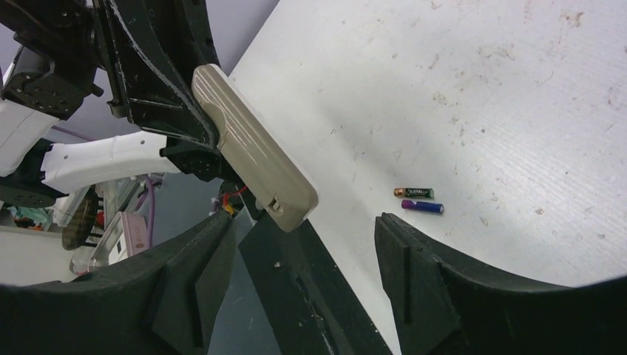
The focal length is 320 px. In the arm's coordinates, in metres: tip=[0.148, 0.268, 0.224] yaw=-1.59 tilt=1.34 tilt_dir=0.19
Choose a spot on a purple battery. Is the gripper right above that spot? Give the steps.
Purple battery: pixel (410, 205)
Where the gripper would land: (460, 262)
Error right in the image: about -0.039 m
Error up in the image: about 0.062 m
Image right, in the arm's axes = (cos(yaw), sin(yaw)) = (cos(-1.59), sin(-1.59)) = (-0.019, -1.000)
Image up, in the arm's axes = (-sin(yaw), cos(yaw)) = (1.000, -0.019)
Move = error right * image right + error up * image up = -0.039 * (-0.019, -1.000) + 0.062 * (1.000, -0.019) = (0.063, 0.038) m
Target = tip + move = (0.148, 0.268) + (0.063, 0.038) = (0.211, 0.306) m
Distance to move = sqrt(0.063^2 + 0.038^2) = 0.074 m
Lined up (within 0.02 m)? 0.074 >= 0.02, so no
